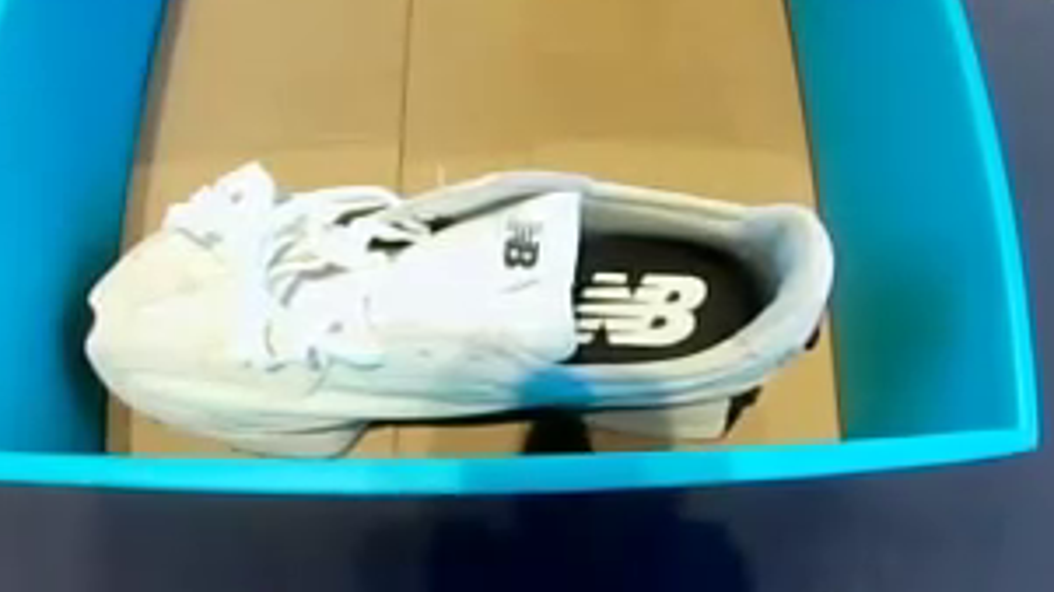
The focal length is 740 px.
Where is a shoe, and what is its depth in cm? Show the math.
Pixel: (281, 324)
Opposite edges: (456, 419), (461, 188)
Span in pixels = √((461 − 456)² + (419 − 188)²) = 231 px
True span ≈ 7.6 cm
Distance = focal length × true span / span in pixels = 740 × 7.6 / 231 = 24.3 cm
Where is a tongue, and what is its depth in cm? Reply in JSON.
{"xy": [484, 278], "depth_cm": 21.7}
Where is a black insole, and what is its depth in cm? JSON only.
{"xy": [656, 303], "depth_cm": 28.8}
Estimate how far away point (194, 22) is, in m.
0.336
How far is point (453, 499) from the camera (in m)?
0.321
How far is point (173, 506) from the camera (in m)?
0.306
